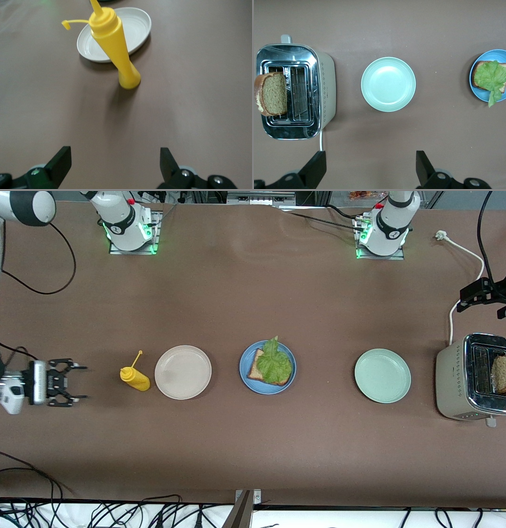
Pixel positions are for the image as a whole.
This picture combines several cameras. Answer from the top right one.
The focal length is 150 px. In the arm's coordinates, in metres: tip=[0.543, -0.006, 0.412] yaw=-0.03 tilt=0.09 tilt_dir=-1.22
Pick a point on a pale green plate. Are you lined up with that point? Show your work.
Pale green plate: pixel (388, 84)
Spot straight below the gripper: (374, 93)
Error right in the image ≈ 0.053 m
Error up in the image ≈ 0.032 m
Image right, in the arm's axes = (cos(yaw), sin(yaw)) = (cos(-0.03), sin(-0.03)) = (1.000, -0.030)
Image up, in the arm's axes = (-sin(yaw), cos(yaw)) = (0.030, 1.000)
Move = error right × image right + error up × image up = 0.053 × (1.000, -0.030) + 0.032 × (0.030, 1.000) = (0.054, 0.030) m
Target = tip + move = (0.543, -0.006) + (0.054, 0.030) = (0.597, 0.024) m
Length of the move = √(0.054² + 0.030²) = 0.062 m
Lined up (within 0.02 m)? 0.062 ≥ 0.02, so no
